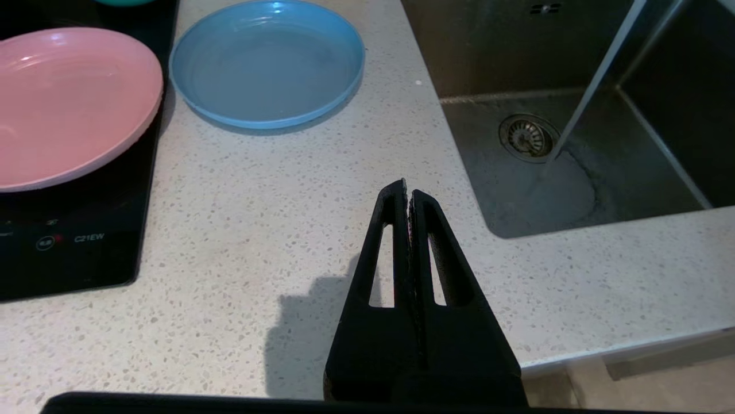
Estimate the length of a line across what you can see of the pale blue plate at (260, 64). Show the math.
Actual size ~ 18.9 cm
Endpoints: (169, 66), (363, 63)
Apparent size = sqrt((363 - 169)**2 + (66 - 63)**2) = 194 px
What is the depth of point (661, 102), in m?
0.67
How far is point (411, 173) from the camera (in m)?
0.34
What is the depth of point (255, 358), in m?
0.25
